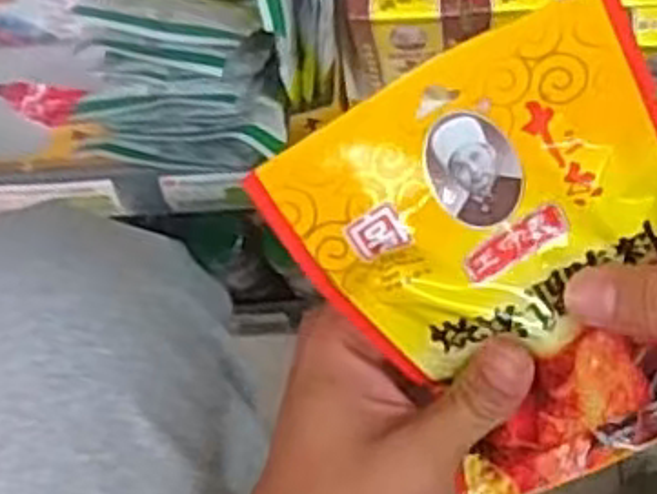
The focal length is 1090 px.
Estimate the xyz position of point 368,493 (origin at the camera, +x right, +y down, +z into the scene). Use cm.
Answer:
(1.3, 7.8, 35.4)

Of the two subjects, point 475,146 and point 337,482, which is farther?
point 337,482

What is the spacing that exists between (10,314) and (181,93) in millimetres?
188

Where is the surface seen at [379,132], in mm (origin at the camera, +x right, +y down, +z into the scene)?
(15, -34, 319)

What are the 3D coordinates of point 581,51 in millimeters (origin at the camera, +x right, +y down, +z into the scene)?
(73, -56, 307)

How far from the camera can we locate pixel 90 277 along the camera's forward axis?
0.445 meters

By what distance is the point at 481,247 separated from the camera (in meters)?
0.339

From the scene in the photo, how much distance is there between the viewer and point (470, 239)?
336 mm

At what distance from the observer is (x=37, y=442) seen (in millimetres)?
415

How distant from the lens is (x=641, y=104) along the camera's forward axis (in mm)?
316

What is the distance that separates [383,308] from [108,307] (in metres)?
0.140

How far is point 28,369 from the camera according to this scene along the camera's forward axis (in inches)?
16.55

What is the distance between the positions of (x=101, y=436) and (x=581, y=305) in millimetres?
192

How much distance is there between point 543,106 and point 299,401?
0.436 feet

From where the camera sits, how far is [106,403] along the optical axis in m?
0.424

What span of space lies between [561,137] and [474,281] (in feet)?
0.176

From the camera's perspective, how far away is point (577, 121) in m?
0.321

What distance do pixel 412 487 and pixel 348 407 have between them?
0.110 feet

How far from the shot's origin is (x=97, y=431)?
0.420 m

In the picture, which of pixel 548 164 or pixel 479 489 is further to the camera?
pixel 479 489

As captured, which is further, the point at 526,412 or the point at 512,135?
the point at 526,412
